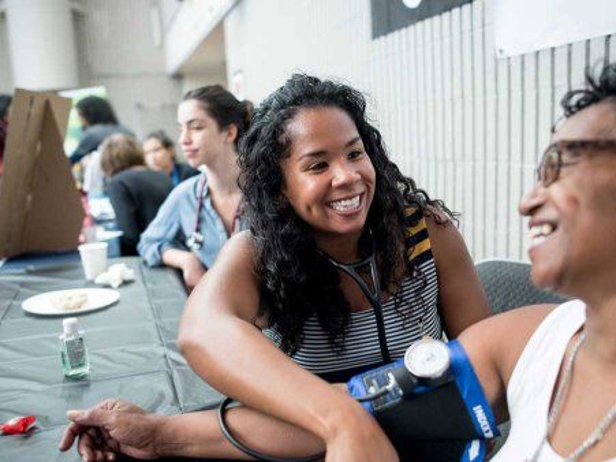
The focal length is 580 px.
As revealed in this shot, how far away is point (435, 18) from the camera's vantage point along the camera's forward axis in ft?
7.55

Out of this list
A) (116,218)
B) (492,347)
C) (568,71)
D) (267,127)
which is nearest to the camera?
(492,347)

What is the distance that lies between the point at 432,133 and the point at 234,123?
0.87 metres

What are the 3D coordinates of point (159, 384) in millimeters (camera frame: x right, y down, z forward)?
(-353, 365, 1388)

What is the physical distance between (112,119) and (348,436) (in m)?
5.28

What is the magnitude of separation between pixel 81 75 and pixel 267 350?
11.4 meters

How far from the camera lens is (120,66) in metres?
11.5

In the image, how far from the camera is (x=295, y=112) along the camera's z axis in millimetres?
1324

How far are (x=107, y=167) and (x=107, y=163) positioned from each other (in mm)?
40

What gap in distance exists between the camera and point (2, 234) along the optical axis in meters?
2.61

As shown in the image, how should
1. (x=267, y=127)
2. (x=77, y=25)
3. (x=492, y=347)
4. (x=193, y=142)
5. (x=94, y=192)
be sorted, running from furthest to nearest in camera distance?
(x=77, y=25) > (x=94, y=192) > (x=193, y=142) > (x=267, y=127) > (x=492, y=347)

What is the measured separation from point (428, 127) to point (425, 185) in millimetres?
267

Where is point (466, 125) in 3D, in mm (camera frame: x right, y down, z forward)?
(617, -412, 2245)

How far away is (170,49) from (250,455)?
425 inches

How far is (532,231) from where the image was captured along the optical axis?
2.80ft

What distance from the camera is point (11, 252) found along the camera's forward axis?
2.73 metres

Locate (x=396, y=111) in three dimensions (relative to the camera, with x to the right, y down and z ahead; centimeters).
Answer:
(43, -58, 282)

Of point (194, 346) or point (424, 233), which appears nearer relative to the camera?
point (194, 346)

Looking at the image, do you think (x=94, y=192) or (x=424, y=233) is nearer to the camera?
(x=424, y=233)

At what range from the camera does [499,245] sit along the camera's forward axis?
2.16 m

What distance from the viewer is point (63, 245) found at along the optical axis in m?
2.87

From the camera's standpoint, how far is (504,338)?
998 millimetres

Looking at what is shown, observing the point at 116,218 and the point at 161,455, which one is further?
the point at 116,218
